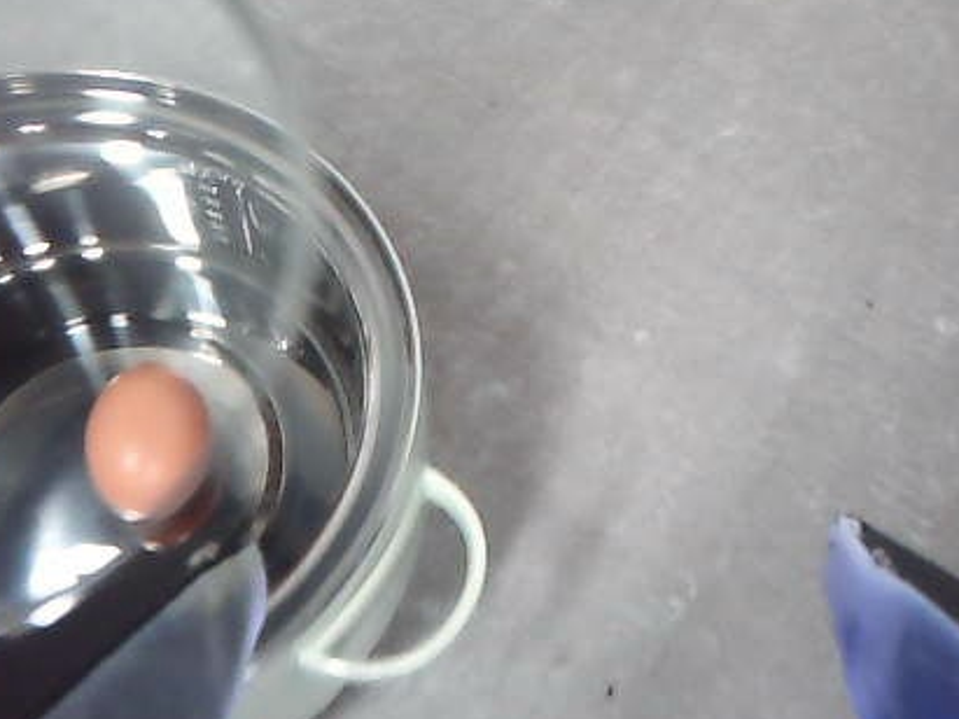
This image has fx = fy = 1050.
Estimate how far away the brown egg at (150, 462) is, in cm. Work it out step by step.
Actual size ≈ 5.5 cm
Edge pixels: (135, 367), (160, 517)
Size in the image = √((160 - 135)² + (517 - 367)²) = 152 px
Depth = focal length · actual size / size in the image = 1050 · 5.5 / 152 = 38.0 cm
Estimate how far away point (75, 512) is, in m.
0.422
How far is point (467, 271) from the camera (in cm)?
51.5
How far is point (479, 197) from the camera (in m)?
0.535
